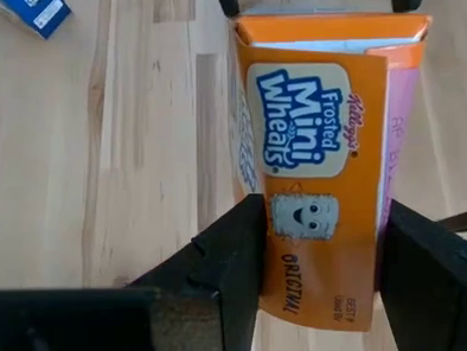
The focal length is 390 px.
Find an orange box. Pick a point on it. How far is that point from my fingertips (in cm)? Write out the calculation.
Where the fingertips would meet: pixel (321, 207), depth ~ 10.9 cm
Orange box: pixel (325, 77), depth ~ 7.4 cm
Forward = object depth - fingertip depth = 7.4 - 10.9 = -3.5 cm
Right of the fingertips ~ -0.3 cm
Down from the fingertips ~ -3.1 cm
Distance = sqrt(forward**2 + right**2 + down**2) = sqrt((-3.5)**2 + (-0.3)**2 + (-3.1)**2) = 4.7 cm
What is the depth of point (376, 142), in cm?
7.7
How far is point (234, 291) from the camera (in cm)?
6.8
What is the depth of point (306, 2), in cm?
41.2
